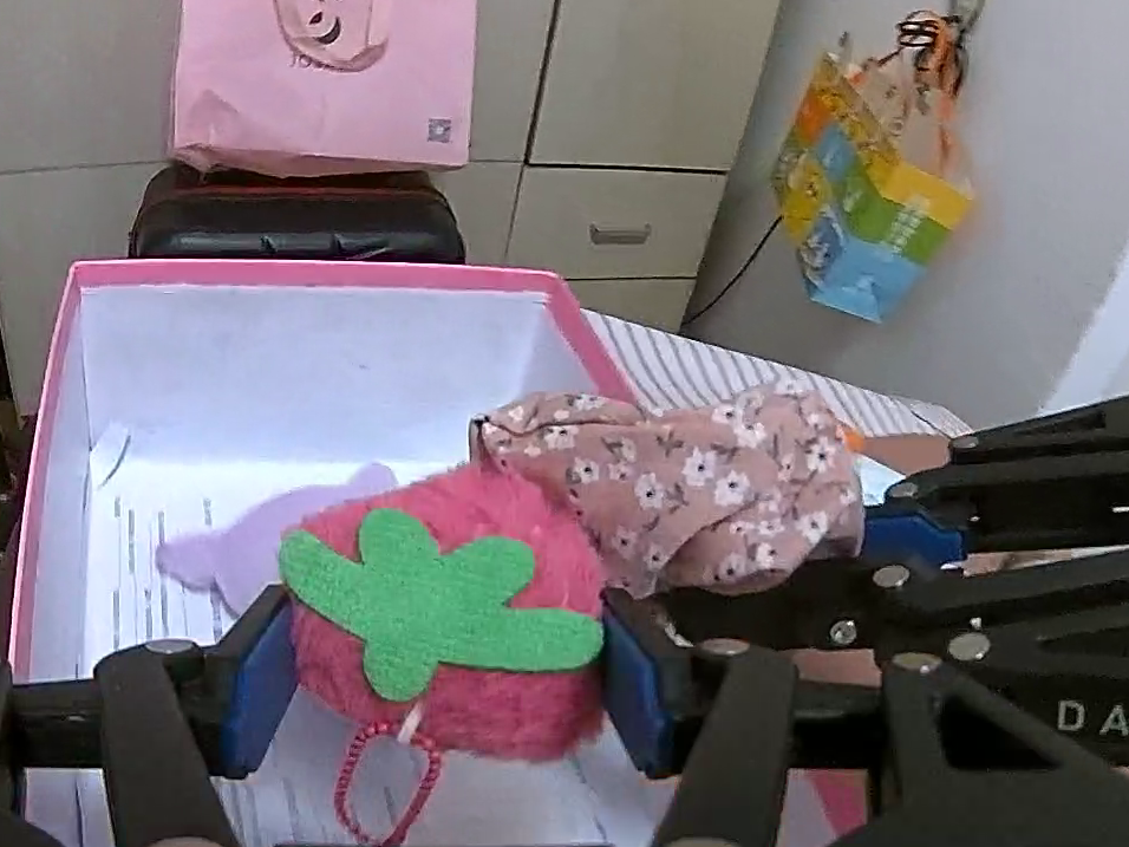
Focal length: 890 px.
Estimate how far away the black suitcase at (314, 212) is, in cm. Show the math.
Physical size ≈ 34.1 cm
Opposite edges: (138, 209), (453, 216)
Size in pixels = √((453 - 138)² + (216 - 209)²) = 315 px
Depth = focal length × physical size / size in pixels = 890 × 34.1 / 315 = 96.3 cm
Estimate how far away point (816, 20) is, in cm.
104.3
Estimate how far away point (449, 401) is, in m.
0.400
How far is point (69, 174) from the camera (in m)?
0.960
